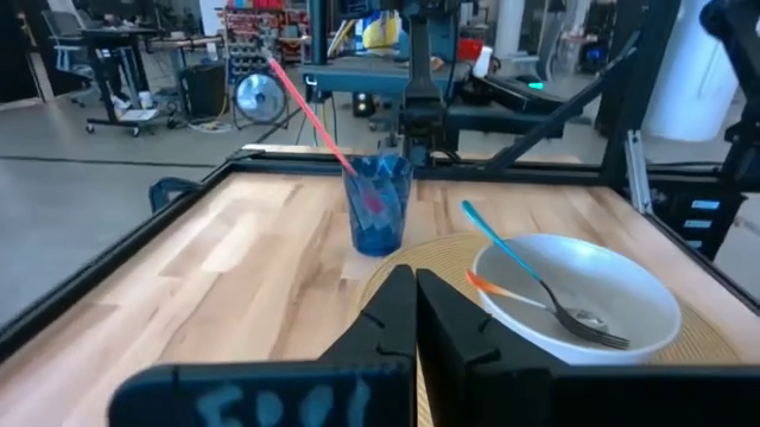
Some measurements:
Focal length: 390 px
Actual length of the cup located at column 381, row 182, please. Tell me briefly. Estimated 5.1 inches.
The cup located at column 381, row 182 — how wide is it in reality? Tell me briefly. Around 2.9 inches across.
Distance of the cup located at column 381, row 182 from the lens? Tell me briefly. Around 17.4 inches.
